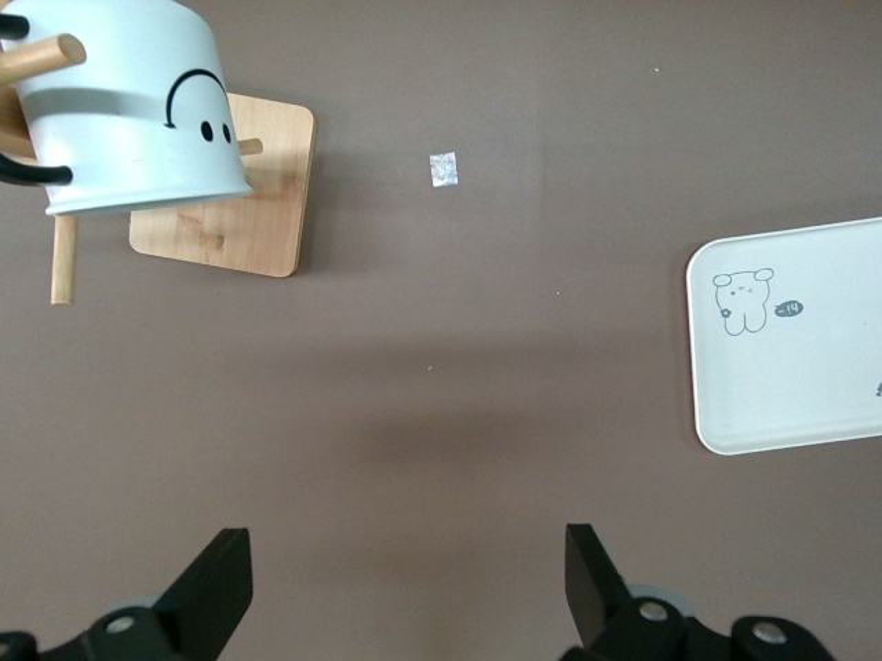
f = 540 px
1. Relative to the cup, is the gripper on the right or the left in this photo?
Right.
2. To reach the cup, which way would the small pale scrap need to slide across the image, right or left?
Left.
